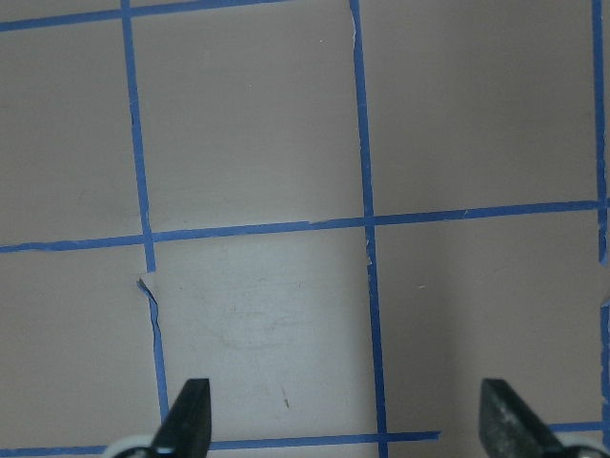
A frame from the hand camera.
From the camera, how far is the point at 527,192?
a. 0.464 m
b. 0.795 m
a. 0.464 m
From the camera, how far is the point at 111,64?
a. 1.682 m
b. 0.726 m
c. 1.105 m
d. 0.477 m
d. 0.477 m
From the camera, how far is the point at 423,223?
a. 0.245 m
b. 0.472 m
b. 0.472 m
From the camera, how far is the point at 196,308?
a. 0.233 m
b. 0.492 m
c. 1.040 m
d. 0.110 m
b. 0.492 m
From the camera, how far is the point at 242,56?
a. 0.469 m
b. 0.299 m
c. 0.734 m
a. 0.469 m
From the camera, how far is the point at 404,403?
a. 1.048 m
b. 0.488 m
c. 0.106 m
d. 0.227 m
b. 0.488 m
